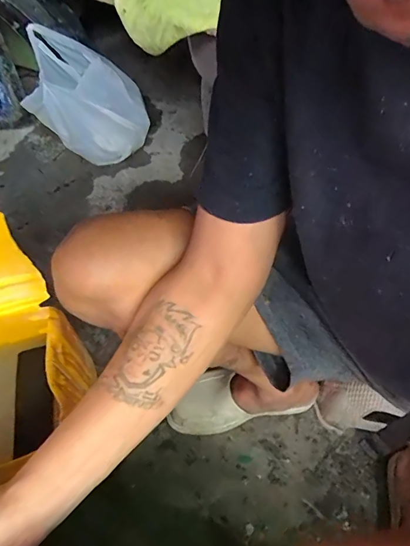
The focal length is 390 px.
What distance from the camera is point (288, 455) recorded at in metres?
0.68

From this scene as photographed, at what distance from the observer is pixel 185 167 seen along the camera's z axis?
1139 millimetres

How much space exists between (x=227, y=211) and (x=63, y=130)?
3.141ft

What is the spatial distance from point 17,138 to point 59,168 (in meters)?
0.25

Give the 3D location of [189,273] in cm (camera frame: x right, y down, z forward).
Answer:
(-1.4, 0.0, 34.7)

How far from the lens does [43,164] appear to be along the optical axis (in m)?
1.14

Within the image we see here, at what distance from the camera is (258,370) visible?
0.56m

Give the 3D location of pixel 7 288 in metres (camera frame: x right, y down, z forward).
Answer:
(-0.299, 0.024, 0.598)

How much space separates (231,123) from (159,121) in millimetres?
1054

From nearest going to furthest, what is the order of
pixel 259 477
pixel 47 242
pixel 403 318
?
pixel 403 318 < pixel 259 477 < pixel 47 242

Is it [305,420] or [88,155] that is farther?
[88,155]

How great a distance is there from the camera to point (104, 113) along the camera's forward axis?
1.14m

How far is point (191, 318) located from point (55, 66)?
1.02 metres

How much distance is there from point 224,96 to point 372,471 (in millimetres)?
640

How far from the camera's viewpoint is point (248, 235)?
0.33 m

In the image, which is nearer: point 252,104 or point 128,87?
point 252,104

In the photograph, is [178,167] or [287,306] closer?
[287,306]

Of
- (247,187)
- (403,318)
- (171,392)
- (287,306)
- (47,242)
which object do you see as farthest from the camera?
(47,242)

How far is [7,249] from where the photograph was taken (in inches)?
21.01

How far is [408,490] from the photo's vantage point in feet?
1.86

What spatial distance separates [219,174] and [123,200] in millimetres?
815

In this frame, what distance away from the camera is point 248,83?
0.895 feet

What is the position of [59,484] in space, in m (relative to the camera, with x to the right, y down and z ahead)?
(-0.113, 0.164, 0.306)
